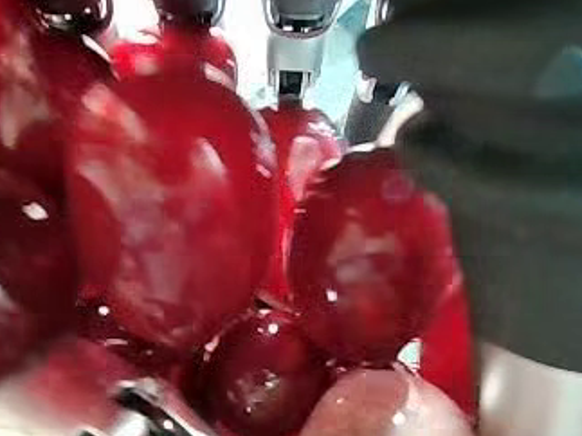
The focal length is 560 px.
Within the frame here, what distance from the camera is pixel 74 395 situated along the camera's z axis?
76mm

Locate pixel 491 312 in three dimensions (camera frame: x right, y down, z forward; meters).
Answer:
(0.023, 0.011, 0.067)

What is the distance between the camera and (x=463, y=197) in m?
0.060

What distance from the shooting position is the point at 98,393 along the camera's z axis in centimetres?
7.6

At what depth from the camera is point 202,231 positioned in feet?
0.264

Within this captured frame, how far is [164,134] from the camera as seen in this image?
0.259 feet

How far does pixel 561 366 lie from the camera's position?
64 mm

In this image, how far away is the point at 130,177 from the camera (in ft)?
0.254

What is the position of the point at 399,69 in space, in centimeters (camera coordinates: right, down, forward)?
(1.1, -1.5, 6.4)

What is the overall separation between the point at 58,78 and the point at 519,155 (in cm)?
6.6

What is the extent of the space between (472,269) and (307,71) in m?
0.088

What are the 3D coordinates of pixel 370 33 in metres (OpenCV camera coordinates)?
(0.008, -0.019, 0.066)

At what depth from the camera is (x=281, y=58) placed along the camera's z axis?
0.138 meters

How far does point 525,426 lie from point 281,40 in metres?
0.095

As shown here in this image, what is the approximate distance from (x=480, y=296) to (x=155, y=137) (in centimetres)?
4.7

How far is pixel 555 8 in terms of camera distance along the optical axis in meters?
0.051
